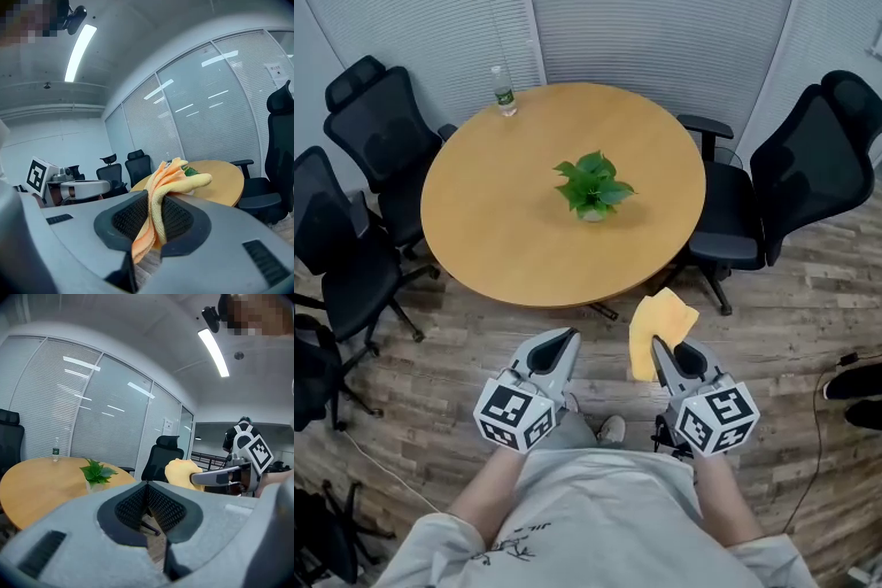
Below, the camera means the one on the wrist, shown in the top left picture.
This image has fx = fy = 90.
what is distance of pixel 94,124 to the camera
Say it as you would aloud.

Two hundred sixty-nine centimetres.

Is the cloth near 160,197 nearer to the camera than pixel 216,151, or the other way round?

The cloth near 160,197.

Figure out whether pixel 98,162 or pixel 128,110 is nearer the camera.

Pixel 128,110.

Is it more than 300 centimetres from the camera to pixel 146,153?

No.

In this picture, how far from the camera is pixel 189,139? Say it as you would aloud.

One hundred twenty-one centimetres.

